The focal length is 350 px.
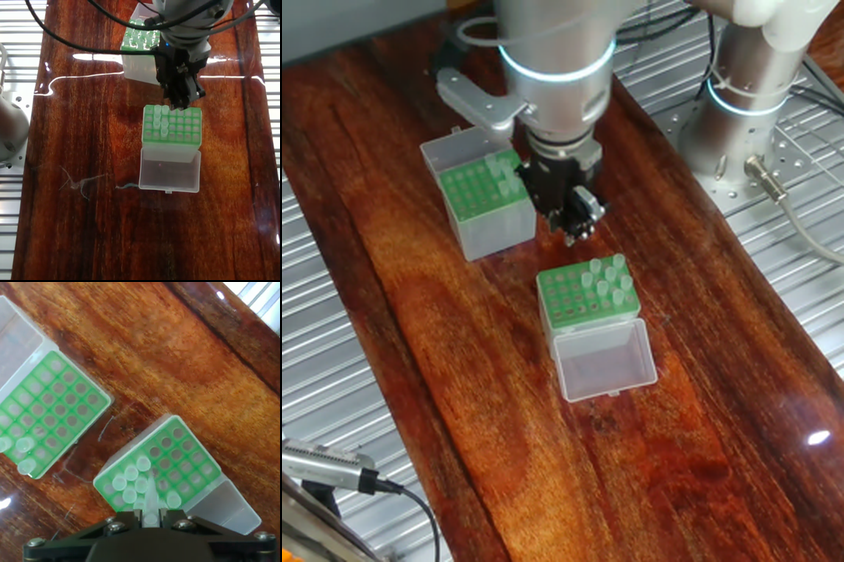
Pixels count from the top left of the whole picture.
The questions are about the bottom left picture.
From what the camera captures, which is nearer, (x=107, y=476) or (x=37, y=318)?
(x=107, y=476)

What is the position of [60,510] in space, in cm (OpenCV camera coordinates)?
(-11.9, 13.2, 53.4)

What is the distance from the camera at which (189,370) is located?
0.515 m

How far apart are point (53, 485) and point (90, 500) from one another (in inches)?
2.32

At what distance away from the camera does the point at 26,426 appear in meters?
0.390

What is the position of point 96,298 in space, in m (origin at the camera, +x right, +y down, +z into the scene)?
(-0.062, -0.177, 0.507)

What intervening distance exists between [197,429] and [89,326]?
21.7cm

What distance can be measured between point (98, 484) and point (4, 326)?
0.230 metres

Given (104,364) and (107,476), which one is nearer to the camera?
(107,476)

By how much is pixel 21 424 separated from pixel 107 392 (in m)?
0.159

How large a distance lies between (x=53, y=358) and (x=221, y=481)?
23.0cm

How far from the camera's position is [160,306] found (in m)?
0.507

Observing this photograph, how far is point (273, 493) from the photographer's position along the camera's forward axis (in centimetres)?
53.1

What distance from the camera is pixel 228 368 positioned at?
51.4 centimetres

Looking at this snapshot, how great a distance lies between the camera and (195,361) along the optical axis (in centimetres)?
51.4

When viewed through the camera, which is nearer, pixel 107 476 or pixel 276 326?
pixel 107 476

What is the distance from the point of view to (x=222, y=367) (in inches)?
20.24

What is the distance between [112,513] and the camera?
1.752 ft

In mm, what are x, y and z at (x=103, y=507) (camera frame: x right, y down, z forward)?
(-54, 128, 533)

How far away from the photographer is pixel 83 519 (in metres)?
0.535

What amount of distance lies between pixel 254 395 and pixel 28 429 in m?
0.322
